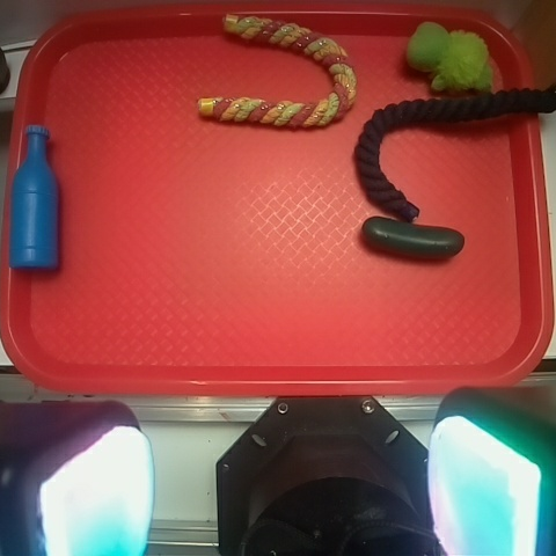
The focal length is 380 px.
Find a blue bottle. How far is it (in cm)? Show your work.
Pixel: (34, 213)
Edges: (12, 197), (58, 197)
Span in pixels = 58 − 12 = 46 px
True span ≈ 3.3 cm
Distance = focal length × true span / span in pixels = 380 × 3.3 / 46 = 27.3 cm
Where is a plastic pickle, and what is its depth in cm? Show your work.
Pixel: (412, 238)
Edges: (362, 231), (462, 248)
Span in pixels = √((462 − 362)² + (248 − 231)²) = 101 px
True span ≈ 7.4 cm
Distance = focal length × true span / span in pixels = 380 × 7.4 / 101 = 27.8 cm
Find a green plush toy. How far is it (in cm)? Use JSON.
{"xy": [450, 56], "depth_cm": 27.3}
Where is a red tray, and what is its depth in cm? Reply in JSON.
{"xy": [275, 314], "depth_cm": 28.9}
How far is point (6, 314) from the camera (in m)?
0.283
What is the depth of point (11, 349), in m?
0.282
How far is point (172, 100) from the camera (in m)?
0.305
